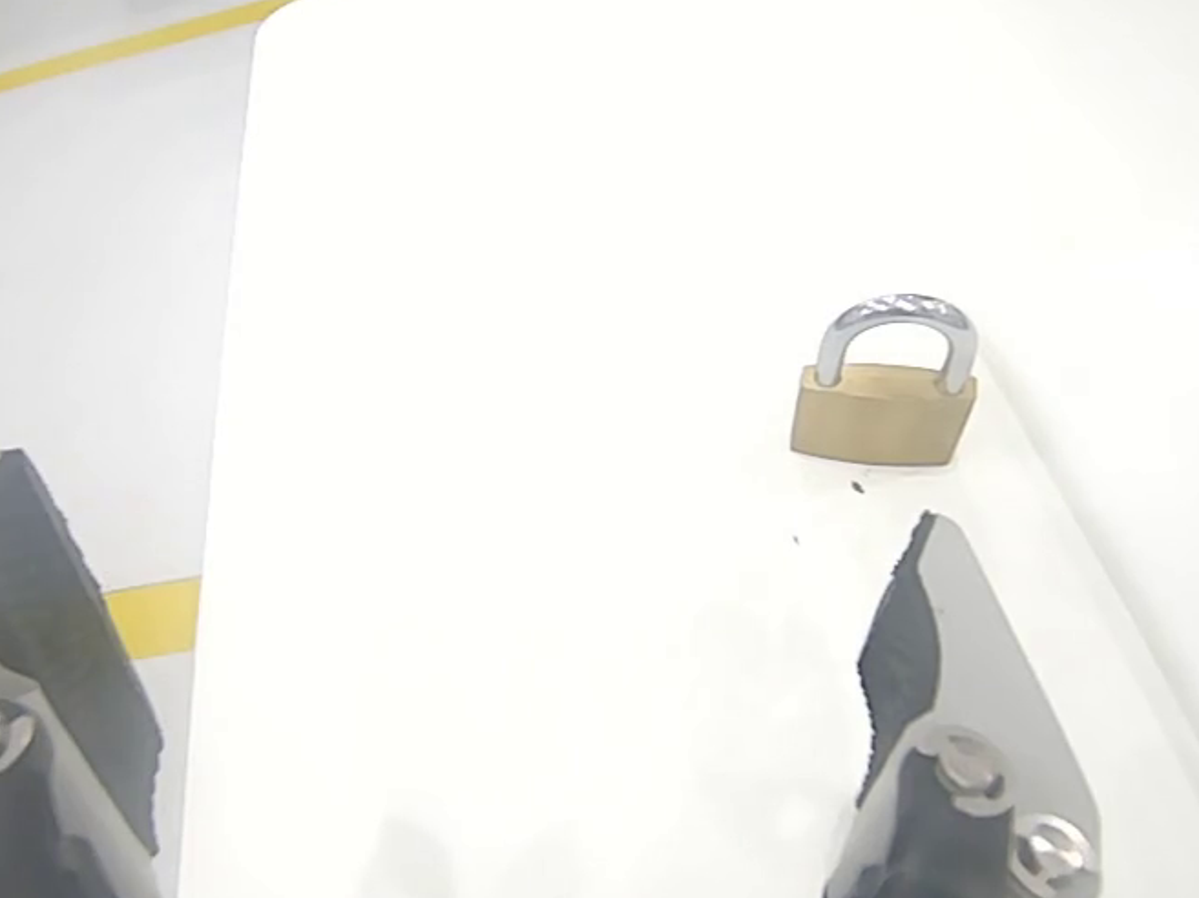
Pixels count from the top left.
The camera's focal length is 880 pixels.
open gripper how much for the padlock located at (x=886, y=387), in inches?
1.8 in

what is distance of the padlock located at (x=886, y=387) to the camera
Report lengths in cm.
23.7 cm

